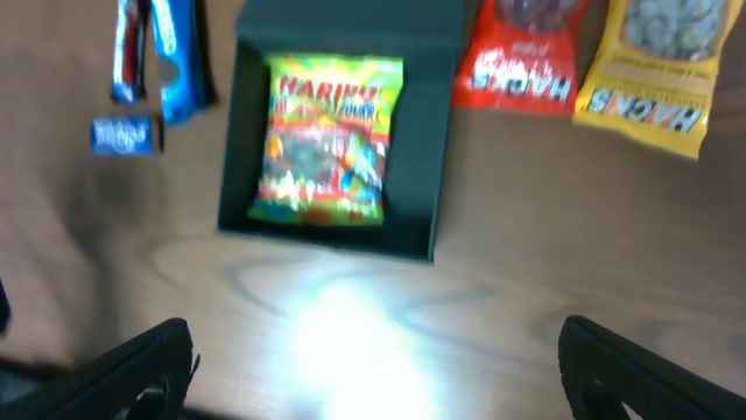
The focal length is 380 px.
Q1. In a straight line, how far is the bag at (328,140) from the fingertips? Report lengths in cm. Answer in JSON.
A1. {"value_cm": 30.6}

